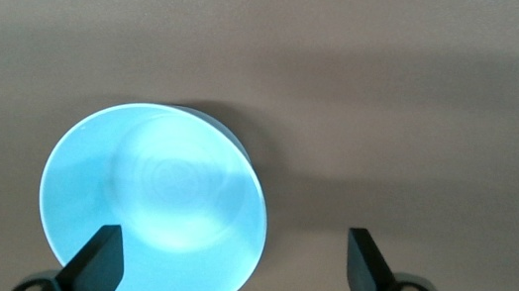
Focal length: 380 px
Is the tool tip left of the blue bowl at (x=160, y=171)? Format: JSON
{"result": false}
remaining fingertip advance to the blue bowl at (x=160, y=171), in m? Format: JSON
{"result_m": 0.069}
